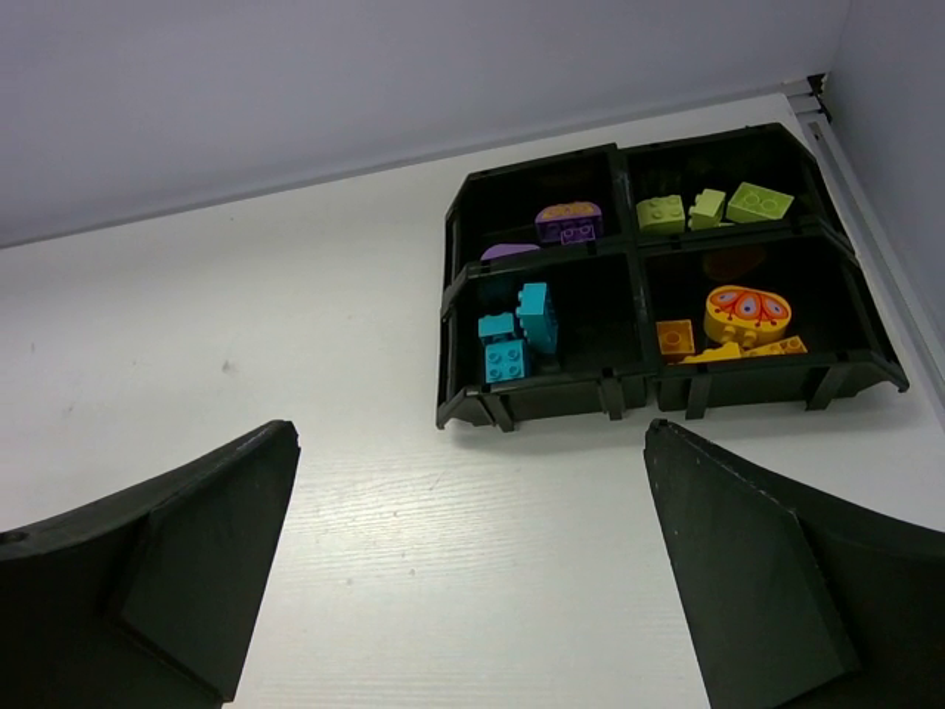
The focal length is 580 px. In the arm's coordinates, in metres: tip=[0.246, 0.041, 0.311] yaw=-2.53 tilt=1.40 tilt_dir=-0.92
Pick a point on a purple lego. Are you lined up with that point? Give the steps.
Purple lego: at (576, 222)
Spot straight below the gripper: (574, 605)
Gap right in the picture ≈ 0.035 m
Gap up in the picture ≈ 0.332 m
Picture right, in the arm's axes = (cos(yaw), sin(yaw)) = (cos(-2.53), sin(-2.53)) = (-0.819, -0.574)
Picture up, in the arm's axes = (-sin(yaw), cos(yaw)) = (0.574, -0.819)
Move = gap right * picture right + gap up * picture up = 0.035 * (-0.819, -0.574) + 0.332 * (0.574, -0.819) = (0.162, -0.292) m
Target = tip + move = (0.246, 0.041) + (0.162, -0.292) = (0.408, -0.251) m
Distance to move = sqrt(0.162^2 + (-0.292)^2) = 0.334 m
Lined up (within 0.02 m)? 0.334 >= 0.02, so no
